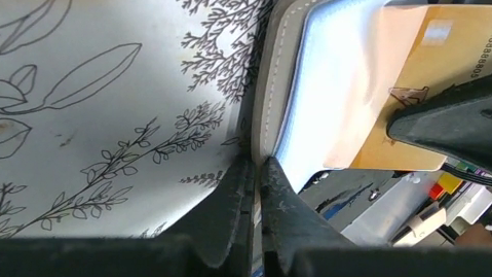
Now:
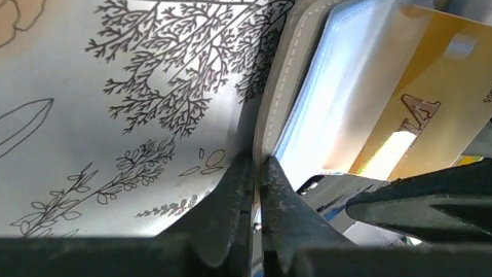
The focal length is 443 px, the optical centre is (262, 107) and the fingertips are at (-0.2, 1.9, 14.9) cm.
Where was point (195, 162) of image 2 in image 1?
[236, 132]
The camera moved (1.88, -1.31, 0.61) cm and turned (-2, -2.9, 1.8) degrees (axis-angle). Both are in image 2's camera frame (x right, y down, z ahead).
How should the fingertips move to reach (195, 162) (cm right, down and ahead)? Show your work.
In image 1: (236, 132)
Lens distortion: small
Without the rotation = (236, 132) rotated by (2, 2.9, -1.8) degrees = (259, 117)
Parallax in x = 259 - 195 = 64 px
Pixels from centre = 259 - 262 = -3 px
Depth = (focal length × move right - pixels from centre × move ahead) / parallax = (443 × 1.88 - (-3) × 0.61) / 64 = (832.84 - (-1.83)) / 64 = 834.67 / 64 = 13.0 cm
Right of the camera = (x - centre x) × depth / focal length = (195 - 262) × 13.0 / 443 = -2.0 cm
Down from the camera = (y - centre y) × depth / focal length = (162 - 107) × 13.0 / 443 = 1.6 cm
From the fingertips = (right, down, depth) - fingertips = (-2.0, 1.6, 13.0) - (-0.2, 1.9, 14.9) = (-1.8, -0.3, -1.9) cm
Between the fingers? maybe
